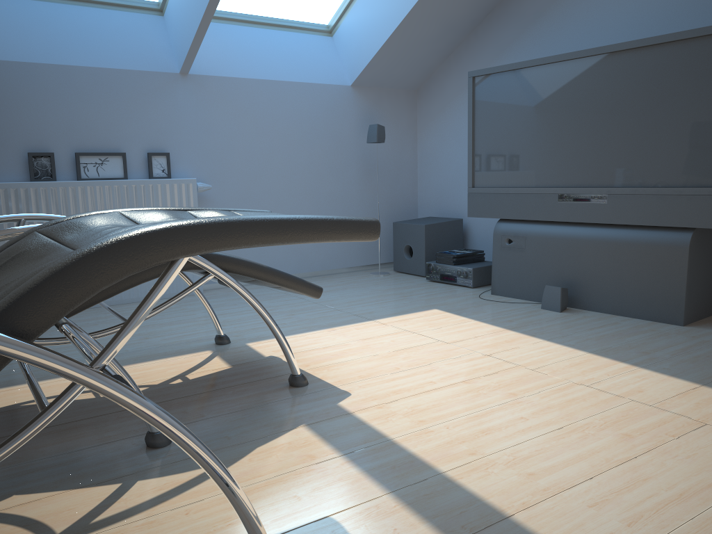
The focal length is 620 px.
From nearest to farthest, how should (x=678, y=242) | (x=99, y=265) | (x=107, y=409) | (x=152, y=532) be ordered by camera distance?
(x=99, y=265)
(x=152, y=532)
(x=107, y=409)
(x=678, y=242)

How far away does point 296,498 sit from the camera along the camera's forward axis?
1527 mm

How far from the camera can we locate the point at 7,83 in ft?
11.9

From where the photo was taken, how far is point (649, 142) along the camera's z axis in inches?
125

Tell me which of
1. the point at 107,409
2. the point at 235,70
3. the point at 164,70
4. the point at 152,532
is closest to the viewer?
the point at 152,532

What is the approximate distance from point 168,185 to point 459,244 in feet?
7.39

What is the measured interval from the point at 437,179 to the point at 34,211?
3050 millimetres

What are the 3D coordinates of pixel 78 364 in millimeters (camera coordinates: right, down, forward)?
(-443, 156, 984)

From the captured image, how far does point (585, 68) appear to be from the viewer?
3.41 meters

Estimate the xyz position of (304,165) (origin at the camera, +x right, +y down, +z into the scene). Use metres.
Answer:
(-0.40, -0.79, 4.77)

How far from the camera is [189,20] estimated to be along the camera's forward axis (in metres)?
3.91

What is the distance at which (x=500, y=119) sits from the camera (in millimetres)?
3890

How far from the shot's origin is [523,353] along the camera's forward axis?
270 centimetres

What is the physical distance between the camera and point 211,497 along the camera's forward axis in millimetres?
1543

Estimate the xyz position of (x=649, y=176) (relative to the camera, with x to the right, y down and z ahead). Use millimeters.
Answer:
(1526, -471, 3204)

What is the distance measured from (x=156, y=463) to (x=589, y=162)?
2.78 m

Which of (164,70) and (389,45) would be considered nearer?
(164,70)

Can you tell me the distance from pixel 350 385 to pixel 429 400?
330mm

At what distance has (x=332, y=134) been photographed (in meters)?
4.89

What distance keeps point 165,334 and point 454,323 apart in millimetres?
1507

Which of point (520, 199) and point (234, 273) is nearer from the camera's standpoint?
point (234, 273)

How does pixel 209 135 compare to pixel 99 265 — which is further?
pixel 209 135

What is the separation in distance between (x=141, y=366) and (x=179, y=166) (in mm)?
1955
